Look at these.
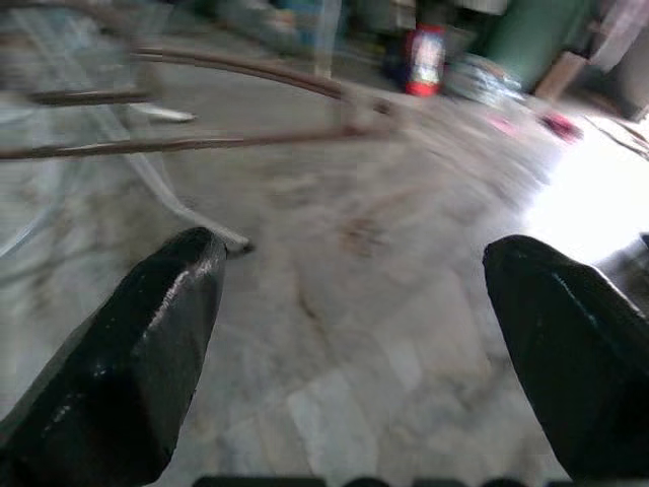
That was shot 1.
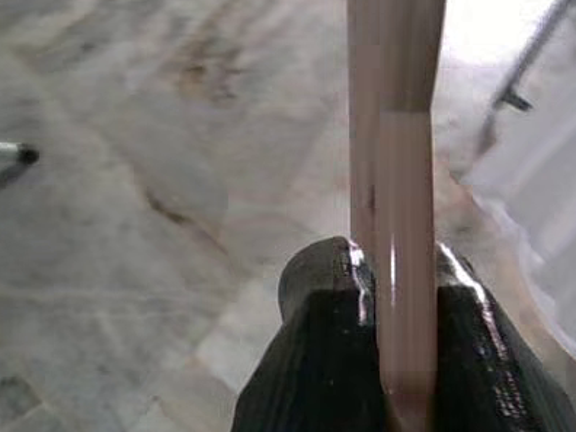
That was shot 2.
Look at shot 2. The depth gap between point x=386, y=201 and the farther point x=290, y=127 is 96 cm.
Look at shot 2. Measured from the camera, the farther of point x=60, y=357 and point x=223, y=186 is point x=223, y=186.
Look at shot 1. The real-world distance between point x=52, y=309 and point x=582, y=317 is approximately 99 cm.
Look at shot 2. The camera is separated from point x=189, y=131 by 98 cm.
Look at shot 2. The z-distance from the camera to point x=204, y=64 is 107 cm.
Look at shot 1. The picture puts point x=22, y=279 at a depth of 86 cm.
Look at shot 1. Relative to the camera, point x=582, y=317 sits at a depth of 7 cm.
